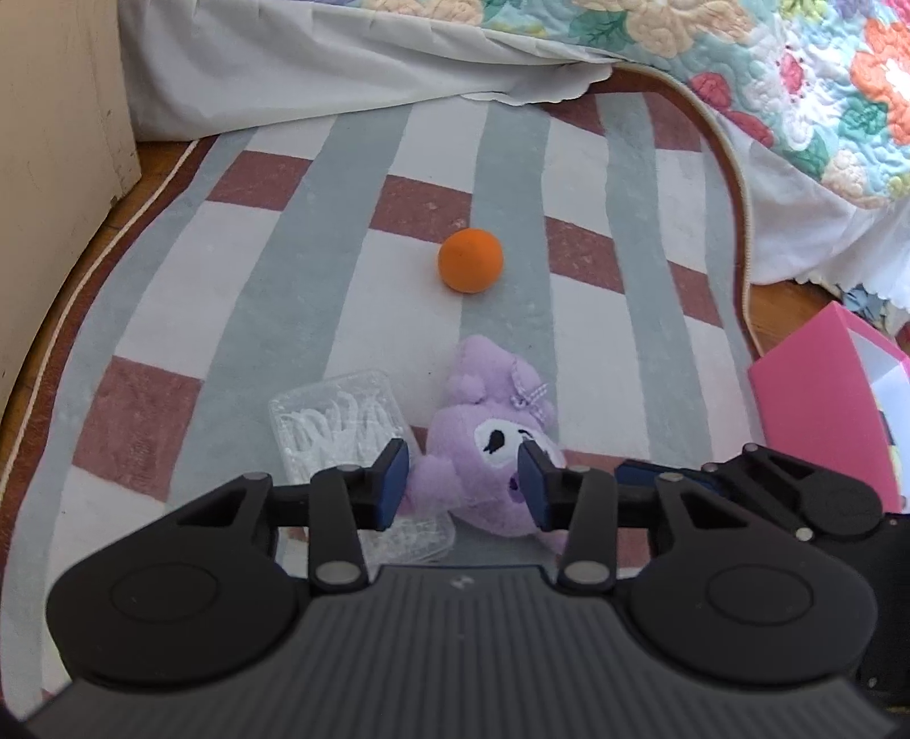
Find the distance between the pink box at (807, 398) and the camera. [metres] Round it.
approximately 0.25 metres
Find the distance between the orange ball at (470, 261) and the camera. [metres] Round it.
approximately 0.25 metres
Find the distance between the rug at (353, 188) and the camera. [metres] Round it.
approximately 0.30 metres
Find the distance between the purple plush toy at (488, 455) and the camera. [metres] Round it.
approximately 0.16 metres
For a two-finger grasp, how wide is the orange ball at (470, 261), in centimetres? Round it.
approximately 4 centimetres
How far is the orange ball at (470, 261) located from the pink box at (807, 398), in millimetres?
approximately 282 millimetres
